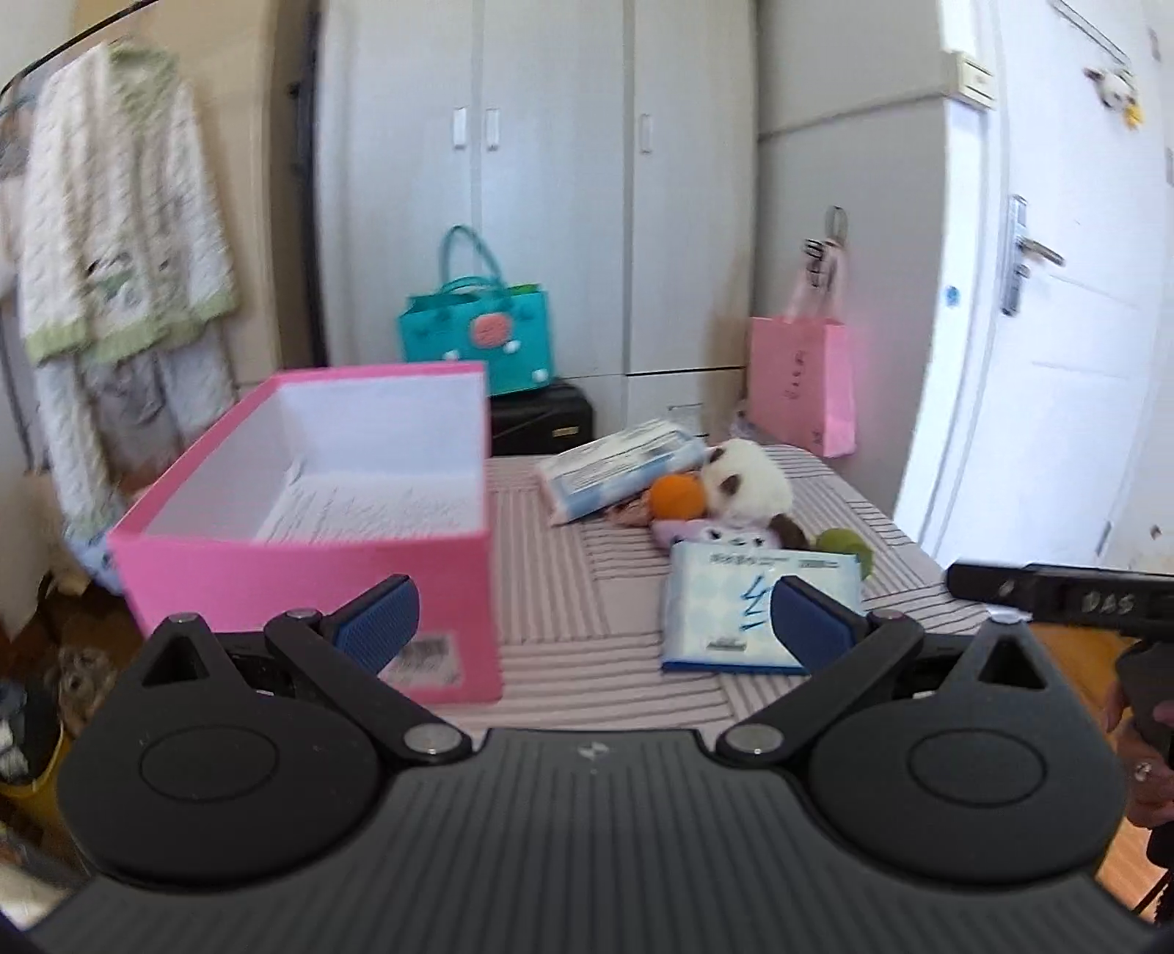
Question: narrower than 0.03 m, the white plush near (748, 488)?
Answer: No.

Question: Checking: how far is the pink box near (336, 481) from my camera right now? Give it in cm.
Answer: 46.8

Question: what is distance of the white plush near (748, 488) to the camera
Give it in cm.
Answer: 38.9

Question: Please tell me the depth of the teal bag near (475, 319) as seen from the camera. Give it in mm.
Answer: 1016

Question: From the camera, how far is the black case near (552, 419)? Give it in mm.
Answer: 1103

